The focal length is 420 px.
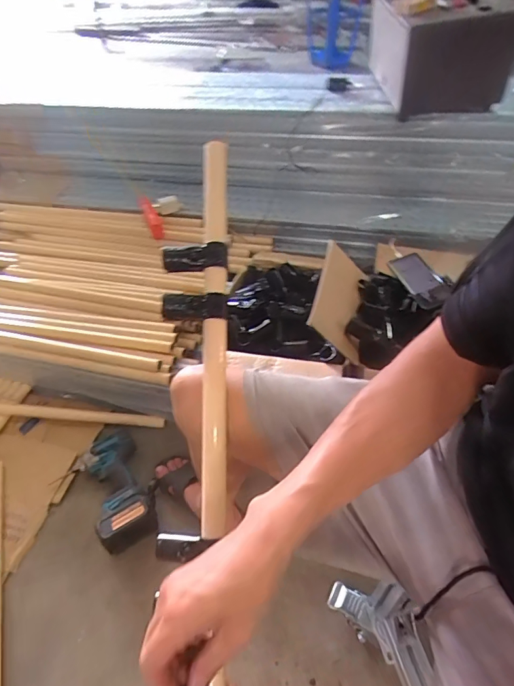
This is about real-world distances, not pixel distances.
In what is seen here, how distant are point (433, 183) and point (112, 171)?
1.042 m

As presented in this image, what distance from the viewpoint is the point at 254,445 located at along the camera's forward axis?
530 mm

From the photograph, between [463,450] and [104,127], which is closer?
[463,450]

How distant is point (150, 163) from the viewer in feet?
4.662

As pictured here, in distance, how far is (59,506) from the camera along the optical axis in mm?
942

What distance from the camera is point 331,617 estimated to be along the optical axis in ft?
2.518

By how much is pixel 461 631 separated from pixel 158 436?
30.94 inches

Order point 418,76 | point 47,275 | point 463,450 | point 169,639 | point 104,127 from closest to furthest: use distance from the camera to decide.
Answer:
1. point 169,639
2. point 463,450
3. point 418,76
4. point 47,275
5. point 104,127

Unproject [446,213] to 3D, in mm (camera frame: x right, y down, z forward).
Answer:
(546, -372, 1224)

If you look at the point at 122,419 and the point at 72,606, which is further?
the point at 122,419

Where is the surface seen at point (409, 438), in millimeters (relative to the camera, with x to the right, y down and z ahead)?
(138, 86, 384)

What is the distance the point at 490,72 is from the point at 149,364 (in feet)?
3.781

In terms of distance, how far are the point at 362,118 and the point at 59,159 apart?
3.262 feet

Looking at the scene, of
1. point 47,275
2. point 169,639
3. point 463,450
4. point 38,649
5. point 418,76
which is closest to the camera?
point 169,639

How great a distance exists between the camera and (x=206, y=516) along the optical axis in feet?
1.571

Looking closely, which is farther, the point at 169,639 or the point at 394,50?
the point at 394,50

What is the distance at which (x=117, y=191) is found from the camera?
1.456 m

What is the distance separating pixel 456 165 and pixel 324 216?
0.399m

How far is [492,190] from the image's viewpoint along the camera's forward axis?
1210 mm

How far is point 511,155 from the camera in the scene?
1175mm

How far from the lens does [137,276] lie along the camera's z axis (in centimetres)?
120.5

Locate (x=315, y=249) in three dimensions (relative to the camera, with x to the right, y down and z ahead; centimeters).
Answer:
(17.8, -28.4, 129.3)

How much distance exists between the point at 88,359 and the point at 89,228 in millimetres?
558
